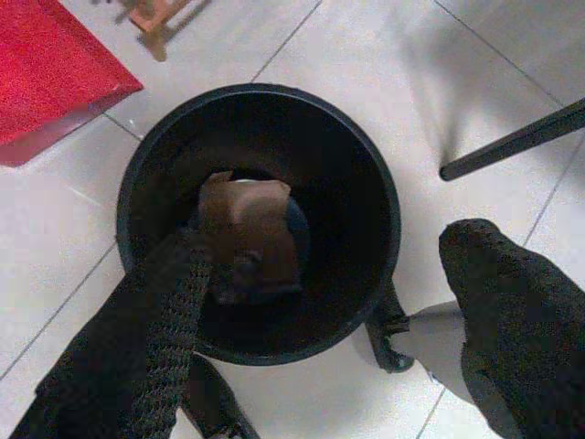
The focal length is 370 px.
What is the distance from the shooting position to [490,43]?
0.682 m

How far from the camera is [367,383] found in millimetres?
561

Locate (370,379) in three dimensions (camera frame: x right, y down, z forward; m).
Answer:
(0.115, 0.243, 0.563)

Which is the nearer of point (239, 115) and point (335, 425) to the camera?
point (239, 115)

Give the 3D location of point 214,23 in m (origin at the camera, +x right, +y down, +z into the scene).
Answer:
(-0.124, -0.301, 0.572)

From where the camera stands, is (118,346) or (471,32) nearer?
(118,346)

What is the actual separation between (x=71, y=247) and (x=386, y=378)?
49.5 centimetres

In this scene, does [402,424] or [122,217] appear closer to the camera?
[122,217]

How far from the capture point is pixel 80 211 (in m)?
0.518

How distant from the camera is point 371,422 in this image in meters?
0.559

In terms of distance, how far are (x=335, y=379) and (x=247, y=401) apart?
5.20 inches

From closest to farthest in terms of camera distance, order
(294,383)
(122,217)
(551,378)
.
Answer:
(551,378) → (122,217) → (294,383)

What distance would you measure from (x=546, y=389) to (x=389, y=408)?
22.76 inches

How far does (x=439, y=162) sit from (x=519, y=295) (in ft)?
2.013

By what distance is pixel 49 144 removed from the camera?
1.686 feet

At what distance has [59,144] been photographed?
0.517 m

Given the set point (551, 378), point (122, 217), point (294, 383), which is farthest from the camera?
point (294, 383)

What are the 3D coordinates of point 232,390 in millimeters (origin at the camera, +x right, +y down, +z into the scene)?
(-87, 241, 521)

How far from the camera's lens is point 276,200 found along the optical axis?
53.6 cm

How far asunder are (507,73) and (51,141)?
765 mm

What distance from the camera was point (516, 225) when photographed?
0.655 meters

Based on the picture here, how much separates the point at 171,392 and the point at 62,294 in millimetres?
528

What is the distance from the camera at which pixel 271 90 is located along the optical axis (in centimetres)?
34.6
